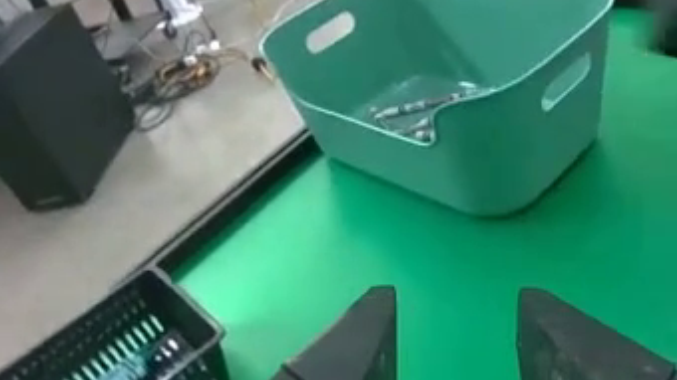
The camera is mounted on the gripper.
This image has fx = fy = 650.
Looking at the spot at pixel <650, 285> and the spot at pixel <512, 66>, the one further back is the spot at pixel <512, 66>.
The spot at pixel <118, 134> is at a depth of 2819 mm.
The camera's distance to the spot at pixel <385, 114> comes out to 645 mm.
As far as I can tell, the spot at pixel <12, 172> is 2467 mm from the camera.
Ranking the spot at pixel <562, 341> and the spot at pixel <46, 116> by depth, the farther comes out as the spot at pixel <46, 116>.
